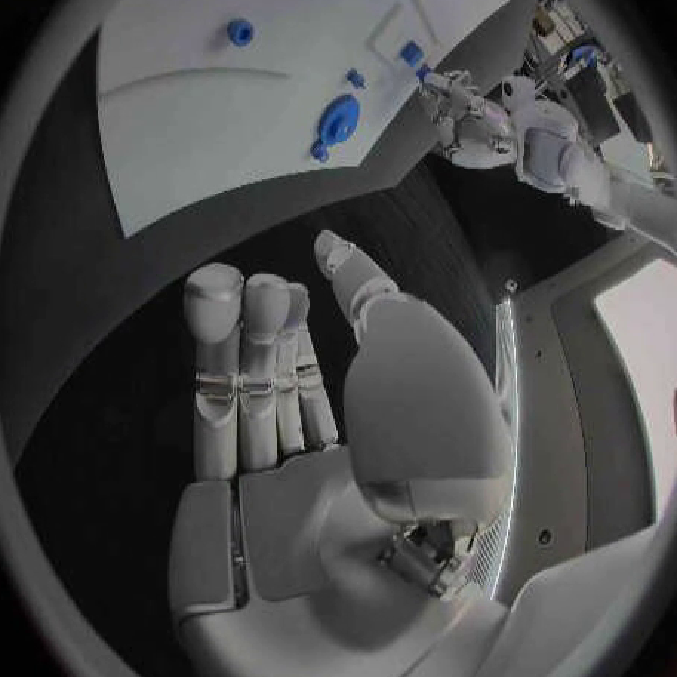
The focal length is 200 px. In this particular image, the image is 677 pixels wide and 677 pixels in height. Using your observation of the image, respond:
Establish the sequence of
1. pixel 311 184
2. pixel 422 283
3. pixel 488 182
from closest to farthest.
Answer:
1. pixel 311 184
2. pixel 422 283
3. pixel 488 182

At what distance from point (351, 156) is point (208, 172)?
25.4 centimetres

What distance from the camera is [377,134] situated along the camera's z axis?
10.89 inches

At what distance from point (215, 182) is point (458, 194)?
2.638m

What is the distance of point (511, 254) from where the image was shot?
5.756 feet

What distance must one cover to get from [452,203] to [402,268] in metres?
1.678

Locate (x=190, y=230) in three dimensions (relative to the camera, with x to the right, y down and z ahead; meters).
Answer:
(-0.170, -0.098, 0.178)

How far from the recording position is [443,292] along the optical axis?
1300 mm

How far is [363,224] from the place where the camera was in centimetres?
99.8

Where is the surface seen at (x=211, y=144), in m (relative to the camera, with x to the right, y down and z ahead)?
(-0.107, -0.129, 0.115)

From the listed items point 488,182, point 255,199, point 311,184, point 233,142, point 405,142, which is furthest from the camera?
point 488,182

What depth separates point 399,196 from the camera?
1319 millimetres

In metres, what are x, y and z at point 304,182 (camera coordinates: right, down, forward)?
(-0.056, -0.203, 0.284)

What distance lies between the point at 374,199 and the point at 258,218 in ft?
3.504

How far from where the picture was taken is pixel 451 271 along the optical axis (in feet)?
4.842

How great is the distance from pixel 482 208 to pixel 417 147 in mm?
2115

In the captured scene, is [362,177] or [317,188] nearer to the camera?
[317,188]

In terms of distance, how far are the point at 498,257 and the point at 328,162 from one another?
259.2 cm

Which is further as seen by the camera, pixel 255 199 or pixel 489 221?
pixel 489 221

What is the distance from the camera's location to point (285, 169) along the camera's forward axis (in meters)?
0.216

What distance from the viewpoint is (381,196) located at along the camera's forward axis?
3.833ft

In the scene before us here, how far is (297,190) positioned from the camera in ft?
0.942

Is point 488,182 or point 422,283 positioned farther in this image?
point 488,182
